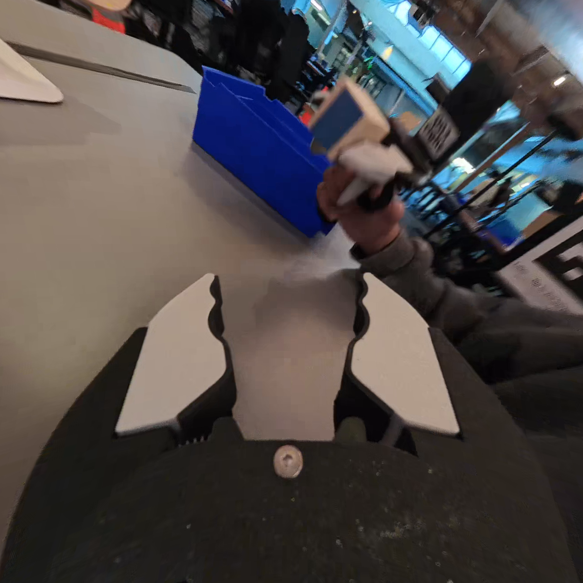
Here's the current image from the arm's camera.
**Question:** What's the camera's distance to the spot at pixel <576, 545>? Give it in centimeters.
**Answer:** ~17.7 cm.

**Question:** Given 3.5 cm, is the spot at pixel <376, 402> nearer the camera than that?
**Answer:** No.

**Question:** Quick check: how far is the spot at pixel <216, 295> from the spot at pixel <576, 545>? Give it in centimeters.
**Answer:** ~30.9 cm.

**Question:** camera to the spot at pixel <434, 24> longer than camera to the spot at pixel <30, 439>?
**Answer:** Yes.

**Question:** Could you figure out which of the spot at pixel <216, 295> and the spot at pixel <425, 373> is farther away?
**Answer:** The spot at pixel <216, 295>.

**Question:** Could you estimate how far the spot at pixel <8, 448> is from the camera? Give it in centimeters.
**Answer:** ~12.2 cm.

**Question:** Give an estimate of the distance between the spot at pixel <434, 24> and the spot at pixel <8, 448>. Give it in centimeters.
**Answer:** ~746.1 cm.

